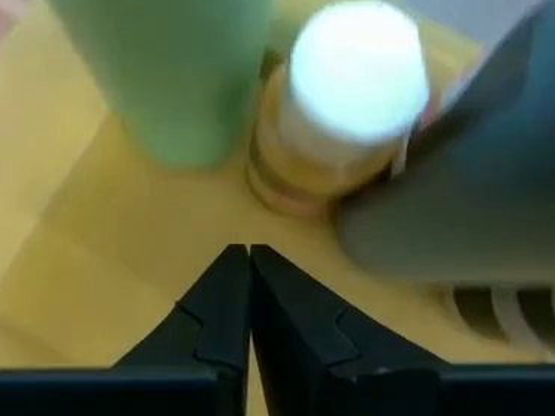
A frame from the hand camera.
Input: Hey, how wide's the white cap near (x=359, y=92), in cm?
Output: 2.5
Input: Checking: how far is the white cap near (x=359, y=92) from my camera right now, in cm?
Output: 8.5
